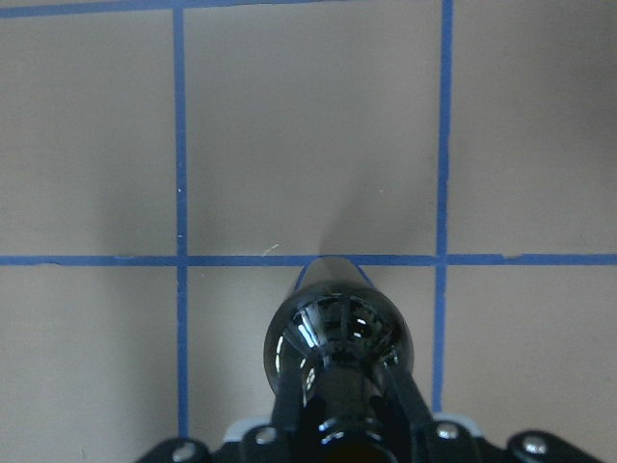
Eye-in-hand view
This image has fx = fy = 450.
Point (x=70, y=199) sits 43 cm from the camera.
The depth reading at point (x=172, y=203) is 42 cm.
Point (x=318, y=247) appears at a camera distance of 42 cm.
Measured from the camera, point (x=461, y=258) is 41 cm away.
